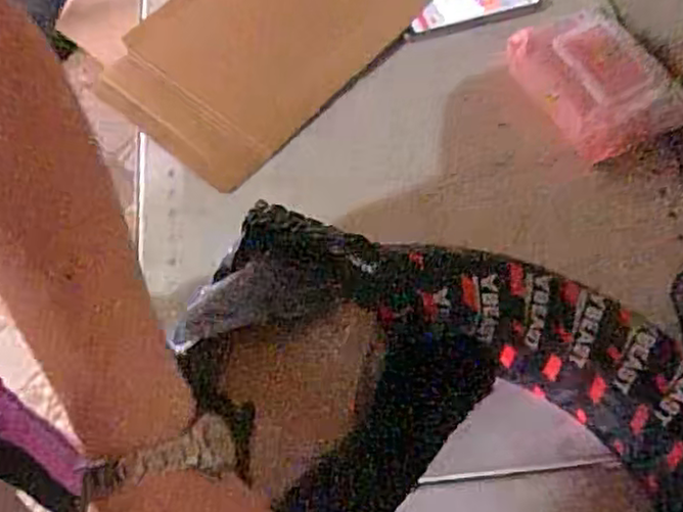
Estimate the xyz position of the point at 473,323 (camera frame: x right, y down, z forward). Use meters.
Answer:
(0.094, 0.048, 0.506)

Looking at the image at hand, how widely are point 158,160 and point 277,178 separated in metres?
0.12

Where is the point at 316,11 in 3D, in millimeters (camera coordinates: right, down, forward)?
(-31, -296, 867)

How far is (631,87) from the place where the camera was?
70.4 centimetres

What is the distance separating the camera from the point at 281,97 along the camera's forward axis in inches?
35.61

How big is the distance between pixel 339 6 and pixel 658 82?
373 millimetres

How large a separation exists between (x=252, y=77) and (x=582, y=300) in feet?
1.76

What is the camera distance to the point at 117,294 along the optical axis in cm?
31.2

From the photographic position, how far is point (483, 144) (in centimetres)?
72.6

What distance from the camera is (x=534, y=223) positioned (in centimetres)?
70.5

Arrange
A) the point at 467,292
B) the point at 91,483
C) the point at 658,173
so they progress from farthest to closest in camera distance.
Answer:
the point at 658,173, the point at 467,292, the point at 91,483

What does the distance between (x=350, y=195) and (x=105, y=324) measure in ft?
1.41

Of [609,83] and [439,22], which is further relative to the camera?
[439,22]

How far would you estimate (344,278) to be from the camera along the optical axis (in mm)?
460

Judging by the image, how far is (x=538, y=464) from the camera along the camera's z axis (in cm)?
56.5

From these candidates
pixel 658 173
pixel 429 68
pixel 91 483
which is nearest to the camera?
pixel 91 483

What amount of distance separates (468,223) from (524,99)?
0.464 ft

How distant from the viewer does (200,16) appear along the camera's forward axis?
84.9 centimetres

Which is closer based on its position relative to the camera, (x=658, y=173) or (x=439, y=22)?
(x=658, y=173)

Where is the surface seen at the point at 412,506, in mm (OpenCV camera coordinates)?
(55, 194, 542)

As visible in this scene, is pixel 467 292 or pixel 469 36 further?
pixel 469 36

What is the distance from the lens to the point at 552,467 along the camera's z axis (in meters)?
0.56

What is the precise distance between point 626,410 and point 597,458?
0.200 feet
